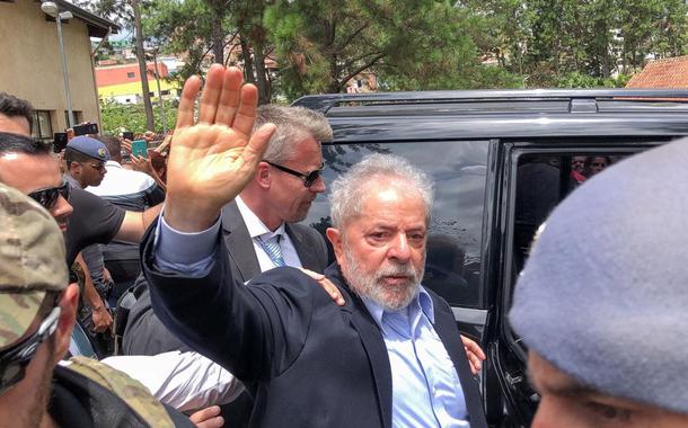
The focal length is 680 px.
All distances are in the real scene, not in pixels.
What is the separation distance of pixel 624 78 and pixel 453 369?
32395 millimetres

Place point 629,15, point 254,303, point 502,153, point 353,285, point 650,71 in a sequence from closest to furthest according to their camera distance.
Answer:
point 254,303
point 353,285
point 502,153
point 650,71
point 629,15

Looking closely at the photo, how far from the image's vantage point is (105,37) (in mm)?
26156

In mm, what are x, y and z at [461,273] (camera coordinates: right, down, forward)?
(417, 210, 2422)

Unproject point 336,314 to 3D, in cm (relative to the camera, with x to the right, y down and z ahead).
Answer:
(-2, 27, 181)

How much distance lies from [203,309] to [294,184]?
111cm

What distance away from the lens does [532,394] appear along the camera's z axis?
208 cm

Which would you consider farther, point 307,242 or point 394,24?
point 394,24

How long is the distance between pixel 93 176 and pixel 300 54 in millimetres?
5970

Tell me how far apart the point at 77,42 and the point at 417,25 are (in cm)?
1701

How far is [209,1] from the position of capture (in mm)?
11891

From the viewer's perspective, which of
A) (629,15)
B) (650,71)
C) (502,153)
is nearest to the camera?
(502,153)

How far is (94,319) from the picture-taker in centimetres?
355

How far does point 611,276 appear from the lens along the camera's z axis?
0.62m

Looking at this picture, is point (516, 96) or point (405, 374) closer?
point (405, 374)

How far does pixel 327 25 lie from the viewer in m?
10.2

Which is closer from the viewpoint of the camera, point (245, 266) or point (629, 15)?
point (245, 266)

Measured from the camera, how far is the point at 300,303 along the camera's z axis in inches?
69.1

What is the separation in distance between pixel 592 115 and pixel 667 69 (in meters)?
27.5

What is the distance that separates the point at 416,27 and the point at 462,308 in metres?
8.35

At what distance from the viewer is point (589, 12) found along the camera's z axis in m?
36.9

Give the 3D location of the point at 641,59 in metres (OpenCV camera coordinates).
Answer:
(18.36, -9.58, 42.28)

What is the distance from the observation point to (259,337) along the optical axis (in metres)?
1.62
